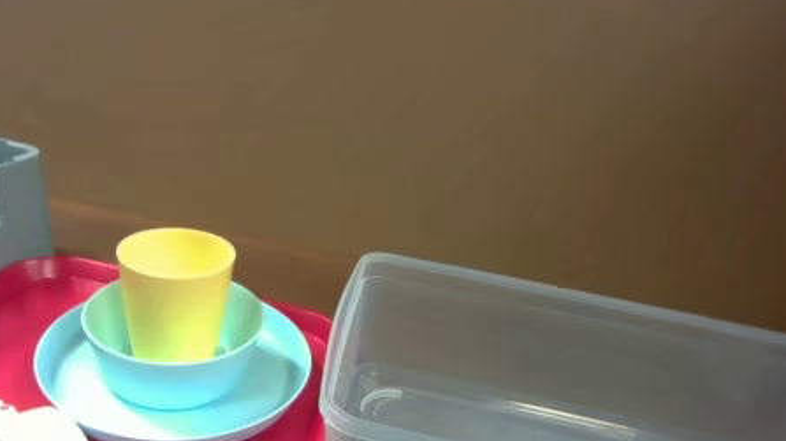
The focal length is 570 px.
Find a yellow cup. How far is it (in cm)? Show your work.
Position in the image: (174, 259)
Endpoints: (123, 295), (225, 295)
Span in pixels = 225 − 123 = 102 px
Real span ≈ 6.2 cm
Depth = focal length × real span ÷ span in pixels = 570 × 6.2 ÷ 102 = 34.6 cm
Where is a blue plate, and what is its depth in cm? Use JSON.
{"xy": [204, 427], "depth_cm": 34.6}
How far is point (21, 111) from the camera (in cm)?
63.9
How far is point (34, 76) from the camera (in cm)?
61.9
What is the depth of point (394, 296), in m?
0.395
